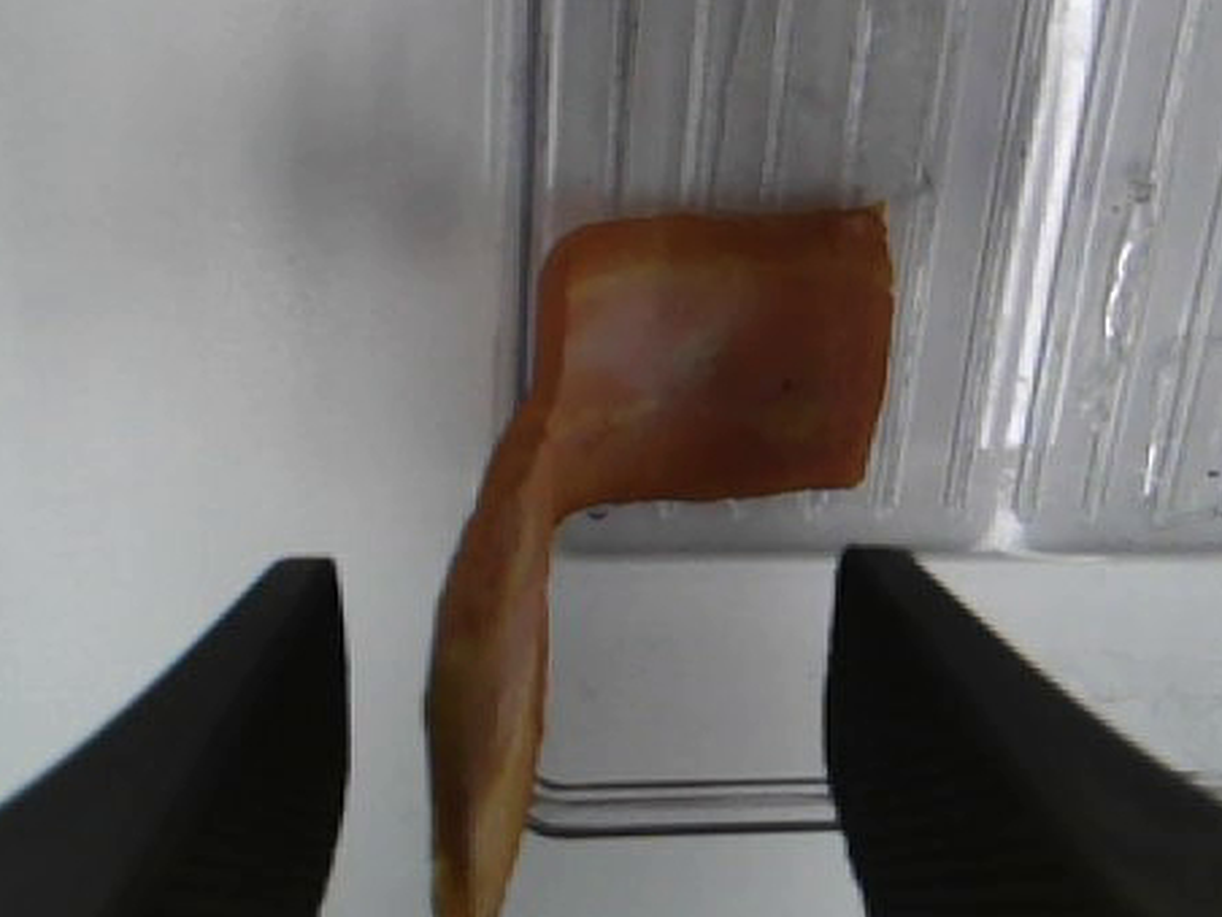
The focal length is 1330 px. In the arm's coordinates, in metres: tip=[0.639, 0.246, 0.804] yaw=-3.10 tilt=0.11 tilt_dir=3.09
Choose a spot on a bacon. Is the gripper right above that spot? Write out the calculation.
Bacon: at (709, 361)
Going straight down, the gripper lands at: (518, 345)
Offset right in the picture ≈ 0.026 m
Offset up in the picture ≈ -0.002 m
Picture right, in the arm's axes = (cos(yaw), sin(yaw)) = (cos(-3.10), sin(-3.10)) = (-0.999, -0.042)
Picture up, in the arm's axes = (-sin(yaw), cos(yaw)) = (0.042, -0.999)
Move = offset right · picture right + offset up · picture up = 0.026 · (-0.999, -0.042) + (-0.002) · (0.042, -0.999) = (-0.026, 0.001) m
Target = tip + move = (0.639, 0.246) + (-0.026, 0.001) = (0.613, 0.247) m
Length of the move = √((-0.026)² + 0.001²) = 0.026 m
Lined up (within 0.02 m)? 0.026 ≥ 0.02, so no
